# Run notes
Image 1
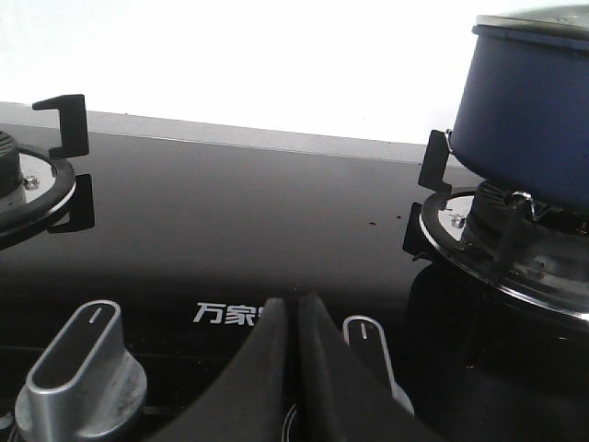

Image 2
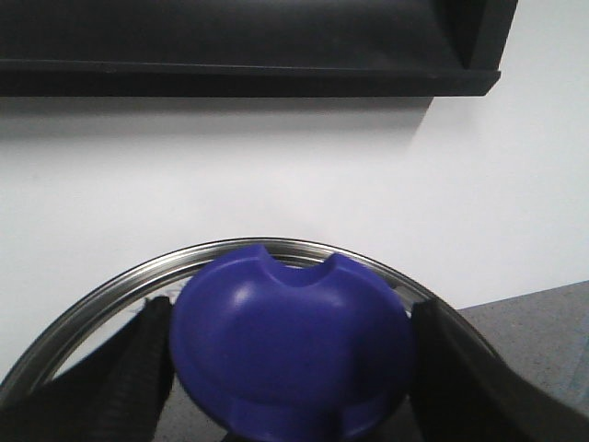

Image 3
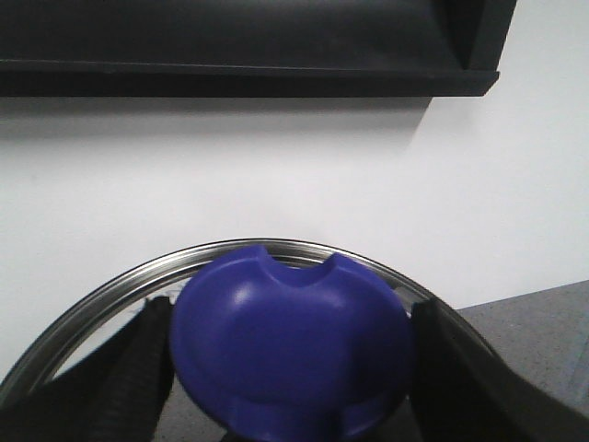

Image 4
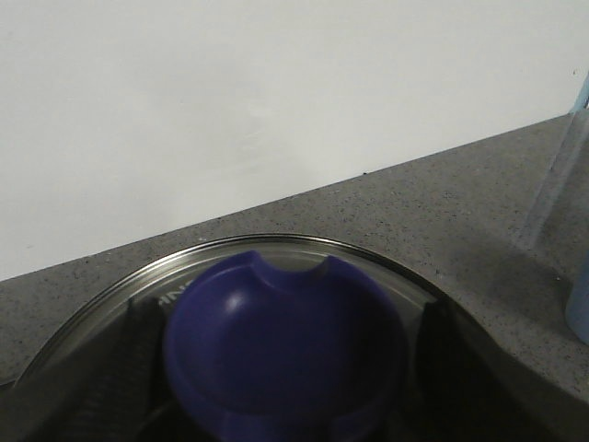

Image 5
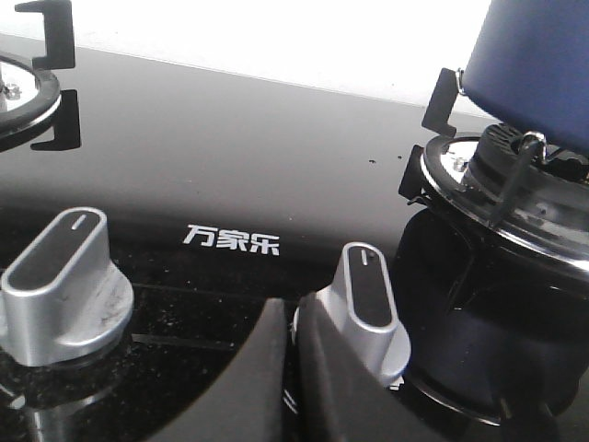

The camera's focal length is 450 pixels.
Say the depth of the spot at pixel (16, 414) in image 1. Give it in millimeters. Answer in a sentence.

The depth of the spot at pixel (16, 414) in image 1 is 145 mm.

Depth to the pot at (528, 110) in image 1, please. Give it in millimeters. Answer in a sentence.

The camera depth at the pot at (528, 110) in image 1 is 249 mm.

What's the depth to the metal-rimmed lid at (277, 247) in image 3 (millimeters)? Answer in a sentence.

The metal-rimmed lid at (277, 247) in image 3 appears at a camera distance of 201 mm.

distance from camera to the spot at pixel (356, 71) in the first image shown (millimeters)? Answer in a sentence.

From where the picture was taken, the spot at pixel (356, 71) in the first image shown is about 541 mm away.

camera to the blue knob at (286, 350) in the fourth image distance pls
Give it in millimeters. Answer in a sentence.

The camera is separated from the blue knob at (286, 350) in the fourth image by 105 mm.

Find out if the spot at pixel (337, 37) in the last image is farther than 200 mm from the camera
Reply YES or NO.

YES

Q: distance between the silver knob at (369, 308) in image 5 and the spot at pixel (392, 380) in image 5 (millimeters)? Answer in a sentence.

The actual distance between the silver knob at (369, 308) in image 5 and the spot at pixel (392, 380) in image 5 is close to 26 mm.

